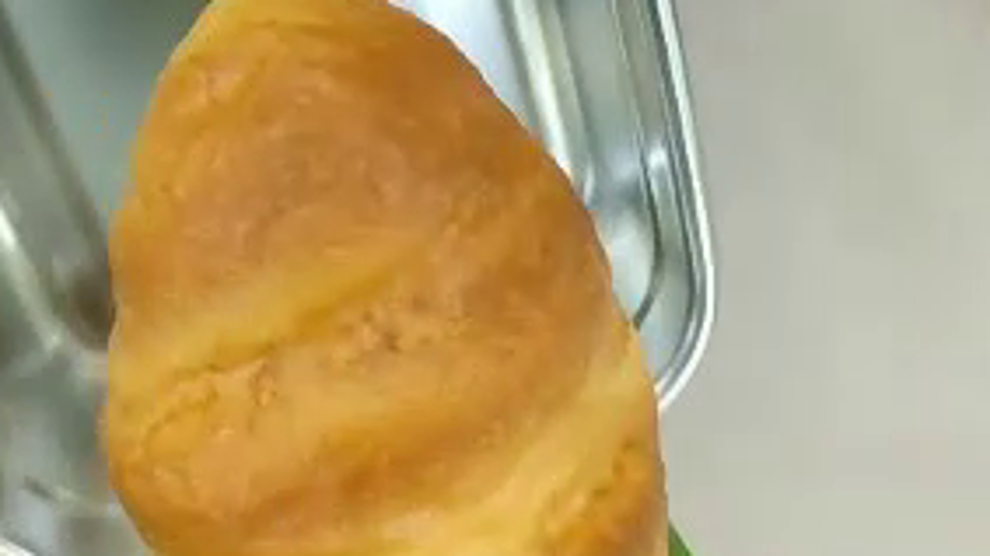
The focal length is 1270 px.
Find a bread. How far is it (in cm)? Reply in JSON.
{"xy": [383, 417], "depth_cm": 9.3}
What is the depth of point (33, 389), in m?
0.234
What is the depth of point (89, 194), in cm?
23.6
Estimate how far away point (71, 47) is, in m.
0.223
